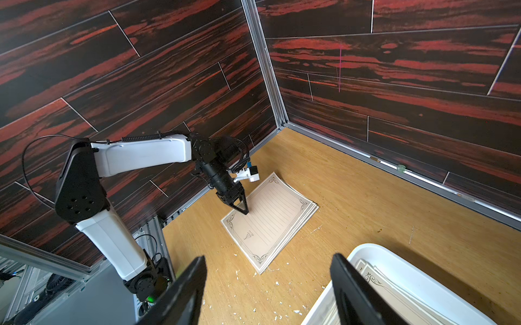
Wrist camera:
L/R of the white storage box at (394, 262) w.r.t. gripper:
right
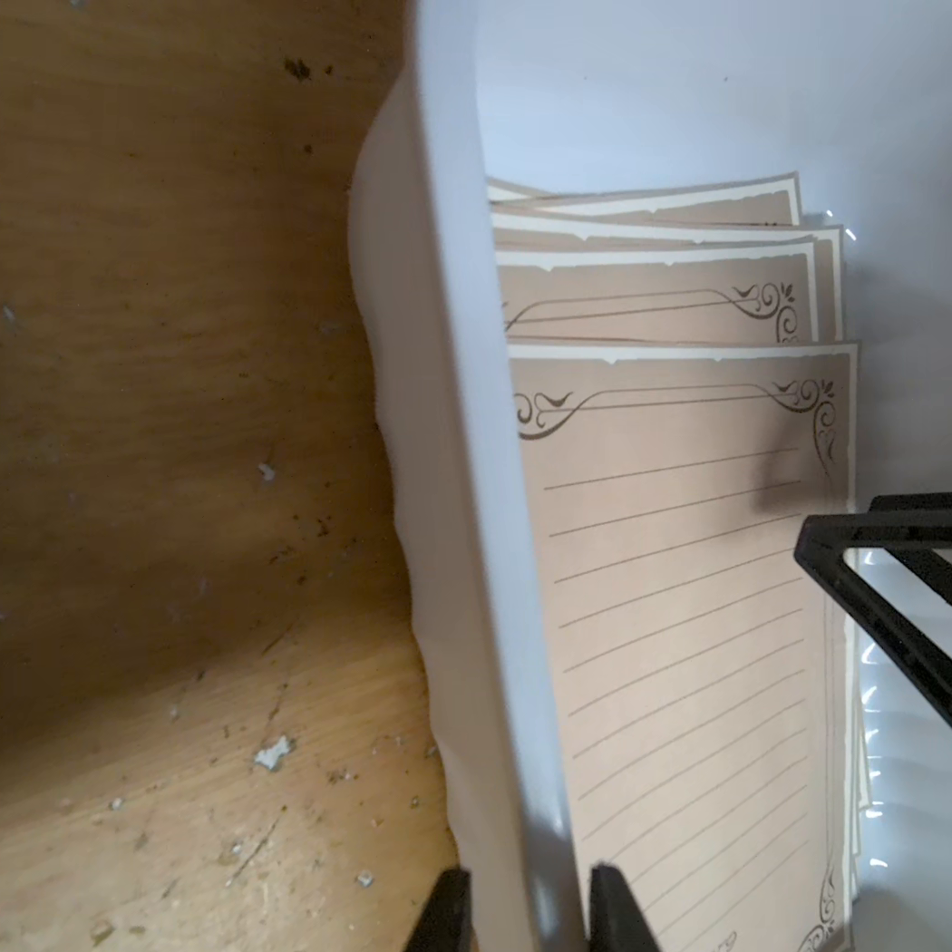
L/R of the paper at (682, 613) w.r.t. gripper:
right
